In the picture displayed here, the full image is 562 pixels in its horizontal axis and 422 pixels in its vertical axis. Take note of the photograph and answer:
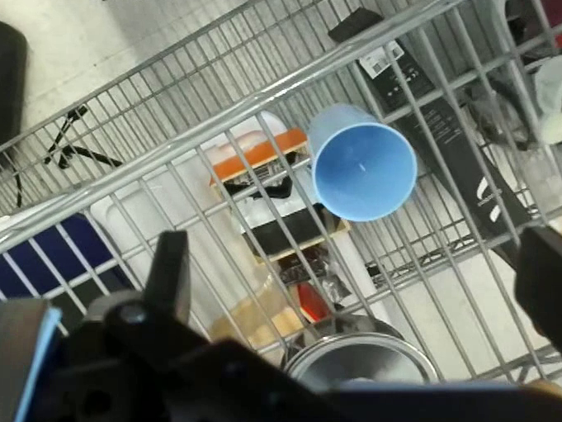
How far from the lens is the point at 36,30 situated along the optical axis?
94.9 cm

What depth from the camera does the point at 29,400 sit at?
0.297 feet

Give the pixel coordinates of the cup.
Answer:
[363, 174]

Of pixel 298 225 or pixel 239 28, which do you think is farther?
pixel 239 28

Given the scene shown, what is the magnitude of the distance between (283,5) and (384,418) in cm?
90.2

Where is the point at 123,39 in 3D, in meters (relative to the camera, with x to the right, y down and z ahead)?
(-0.256, -0.279, 0.960)

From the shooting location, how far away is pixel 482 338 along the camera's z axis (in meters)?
1.201

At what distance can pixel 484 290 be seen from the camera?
1156 mm

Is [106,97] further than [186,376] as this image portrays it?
Yes

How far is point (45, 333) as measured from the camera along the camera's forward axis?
0.105 metres

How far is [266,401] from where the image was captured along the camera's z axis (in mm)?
85

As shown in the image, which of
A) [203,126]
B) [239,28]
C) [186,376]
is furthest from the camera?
[239,28]

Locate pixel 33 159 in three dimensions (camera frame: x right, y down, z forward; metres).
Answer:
(-0.438, -0.090, 1.044)

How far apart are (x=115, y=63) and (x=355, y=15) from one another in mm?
397

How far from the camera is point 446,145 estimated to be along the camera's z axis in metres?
0.820

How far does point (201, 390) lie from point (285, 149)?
65.9 cm

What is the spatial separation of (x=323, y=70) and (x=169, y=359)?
27.4 cm

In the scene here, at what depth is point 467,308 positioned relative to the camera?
1.174m
